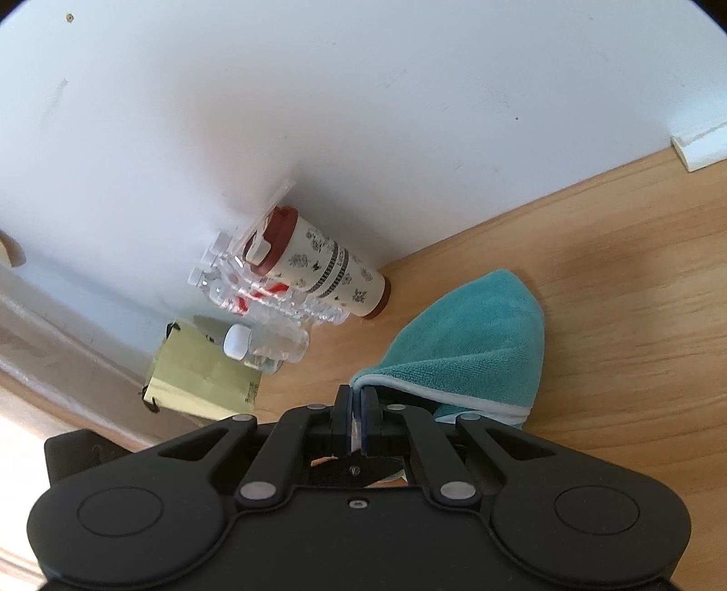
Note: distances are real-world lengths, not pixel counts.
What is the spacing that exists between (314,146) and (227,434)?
29.7 cm

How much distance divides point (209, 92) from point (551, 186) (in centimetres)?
34.1

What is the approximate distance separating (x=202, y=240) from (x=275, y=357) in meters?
0.224

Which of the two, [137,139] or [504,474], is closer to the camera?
[504,474]

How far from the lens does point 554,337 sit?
0.241m

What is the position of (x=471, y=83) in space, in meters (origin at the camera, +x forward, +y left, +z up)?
(0.208, -0.091, 0.180)

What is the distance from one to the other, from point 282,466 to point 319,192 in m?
0.340

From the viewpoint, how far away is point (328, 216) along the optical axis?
0.392 meters

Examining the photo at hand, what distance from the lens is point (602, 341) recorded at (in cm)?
20.5

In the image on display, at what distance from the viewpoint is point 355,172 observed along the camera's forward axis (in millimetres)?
324

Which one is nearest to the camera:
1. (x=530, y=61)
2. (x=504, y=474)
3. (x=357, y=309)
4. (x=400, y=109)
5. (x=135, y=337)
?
(x=504, y=474)

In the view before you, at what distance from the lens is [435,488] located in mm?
56

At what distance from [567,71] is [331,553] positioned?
29.9 cm

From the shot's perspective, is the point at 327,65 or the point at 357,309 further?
the point at 357,309

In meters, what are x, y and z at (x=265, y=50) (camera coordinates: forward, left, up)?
(0.209, 0.074, 0.217)

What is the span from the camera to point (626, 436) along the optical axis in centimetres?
16.4

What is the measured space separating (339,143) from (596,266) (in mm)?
256

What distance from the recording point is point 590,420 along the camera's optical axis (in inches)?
7.54

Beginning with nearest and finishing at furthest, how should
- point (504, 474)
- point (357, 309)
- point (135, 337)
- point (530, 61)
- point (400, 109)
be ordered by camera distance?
1. point (504, 474)
2. point (530, 61)
3. point (400, 109)
4. point (357, 309)
5. point (135, 337)

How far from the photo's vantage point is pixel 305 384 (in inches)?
20.92

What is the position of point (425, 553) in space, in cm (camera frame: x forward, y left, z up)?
(4.2, -1.1, -3.6)

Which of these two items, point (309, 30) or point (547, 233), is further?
point (547, 233)

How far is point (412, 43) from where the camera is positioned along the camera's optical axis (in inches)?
7.42
